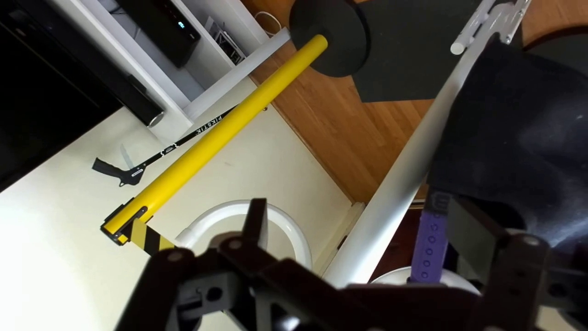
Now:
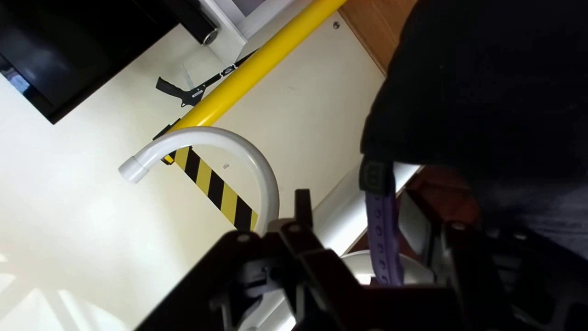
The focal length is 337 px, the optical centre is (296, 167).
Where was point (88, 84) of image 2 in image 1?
[18, 167]
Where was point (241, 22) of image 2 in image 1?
[187, 106]
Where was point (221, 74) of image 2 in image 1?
[162, 153]
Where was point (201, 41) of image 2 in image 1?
[146, 123]
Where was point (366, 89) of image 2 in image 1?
[295, 162]
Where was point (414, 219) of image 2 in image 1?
on the gripper
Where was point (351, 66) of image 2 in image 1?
[280, 142]
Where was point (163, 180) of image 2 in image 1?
[92, 267]
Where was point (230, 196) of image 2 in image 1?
hidden
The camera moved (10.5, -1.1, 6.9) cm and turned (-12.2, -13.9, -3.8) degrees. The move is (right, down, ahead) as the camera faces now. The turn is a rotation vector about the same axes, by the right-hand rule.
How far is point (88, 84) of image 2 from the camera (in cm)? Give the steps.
Same point in image 1: (18, 167)
Lens distortion: small
Corrected for the turn = (18, 167) rotated by (12.2, 13.9, 3.8) degrees = (132, 85)
Shift in x = 132 − 88 = 44 px
Pixels from centre = 132 − 296 = -164 px
Depth = (focal length × move right − pixels from centre × move ahead) ÷ shift = (337 × 10.5 − (-164) × 6.9) ÷ 44 = (3538.5 − (-1131.6)) ÷ 44 = 4670.1 ÷ 44 = 106.1 cm
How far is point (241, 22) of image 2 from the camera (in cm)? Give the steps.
Same point in image 1: (187, 106)
Lens distortion: small
Corrected for the turn = (187, 106) rotated by (12.2, 13.9, 3.8) degrees = (275, 28)
Shift in x = 275 − 241 = 34 px
Pixels from centre = 275 − 296 = -21 px
Depth = (focal length × move right − pixels from centre × move ahead) ÷ shift = (337 × 10.5 − (-21) × 6.9) ÷ 34 = (3538.5 − (-144.9)) ÷ 34 = 3683.4 ÷ 34 = 108.3 cm
